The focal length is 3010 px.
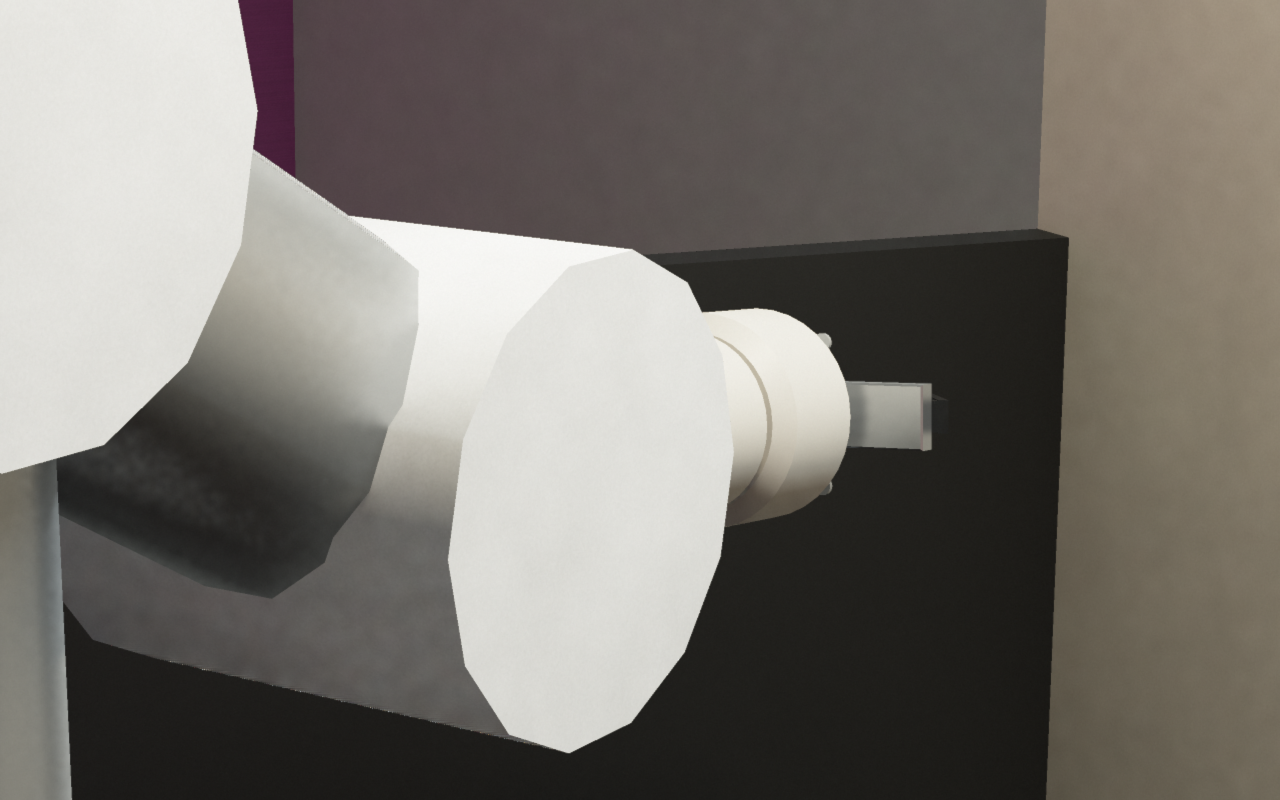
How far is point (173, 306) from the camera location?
522 millimetres

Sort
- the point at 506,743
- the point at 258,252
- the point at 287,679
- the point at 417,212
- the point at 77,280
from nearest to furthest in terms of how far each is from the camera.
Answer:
the point at 77,280 → the point at 258,252 → the point at 287,679 → the point at 506,743 → the point at 417,212

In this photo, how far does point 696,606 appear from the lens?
67.7 centimetres

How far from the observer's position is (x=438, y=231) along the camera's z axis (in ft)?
2.157

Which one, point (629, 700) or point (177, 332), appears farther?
point (629, 700)

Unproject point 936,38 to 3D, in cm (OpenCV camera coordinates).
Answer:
(37.1, -45.2, 376.6)

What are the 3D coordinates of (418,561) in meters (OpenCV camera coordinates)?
(-0.044, 0.032, 0.599)

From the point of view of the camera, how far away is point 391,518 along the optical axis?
60.2 cm

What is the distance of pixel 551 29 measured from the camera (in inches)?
167.21

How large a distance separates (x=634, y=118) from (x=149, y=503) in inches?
141.82

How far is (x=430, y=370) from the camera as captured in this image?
1.986 ft

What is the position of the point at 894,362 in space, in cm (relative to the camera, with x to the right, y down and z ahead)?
(8.4, -1.2, 100.0)

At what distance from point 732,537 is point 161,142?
49.5 cm

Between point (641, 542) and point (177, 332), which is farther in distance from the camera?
point (641, 542)

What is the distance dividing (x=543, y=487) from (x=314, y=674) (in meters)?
0.067

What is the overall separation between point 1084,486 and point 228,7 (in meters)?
0.555

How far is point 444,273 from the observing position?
2.054ft

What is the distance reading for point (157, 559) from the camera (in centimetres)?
61.9

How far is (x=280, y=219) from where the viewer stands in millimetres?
577

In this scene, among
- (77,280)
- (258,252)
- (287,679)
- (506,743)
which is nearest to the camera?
(77,280)

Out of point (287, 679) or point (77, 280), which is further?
point (287, 679)

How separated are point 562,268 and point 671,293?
0.042 metres

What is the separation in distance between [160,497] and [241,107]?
0.088m
